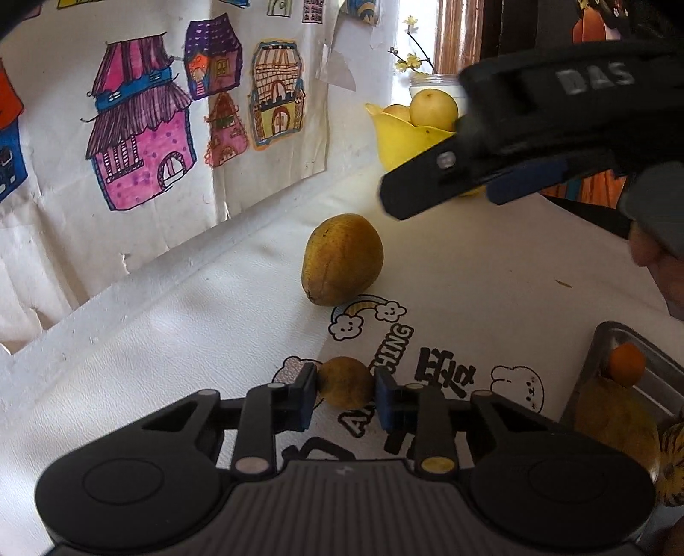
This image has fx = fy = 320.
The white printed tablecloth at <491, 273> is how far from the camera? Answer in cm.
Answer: ~26.6 centimetres
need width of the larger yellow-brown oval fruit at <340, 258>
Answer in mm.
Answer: ~53 millimetres
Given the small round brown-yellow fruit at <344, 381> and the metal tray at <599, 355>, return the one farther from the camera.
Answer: the metal tray
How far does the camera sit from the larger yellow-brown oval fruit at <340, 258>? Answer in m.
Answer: ~0.197 metres
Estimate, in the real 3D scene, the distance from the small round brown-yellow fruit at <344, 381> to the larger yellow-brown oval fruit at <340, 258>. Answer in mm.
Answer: ~82 millimetres
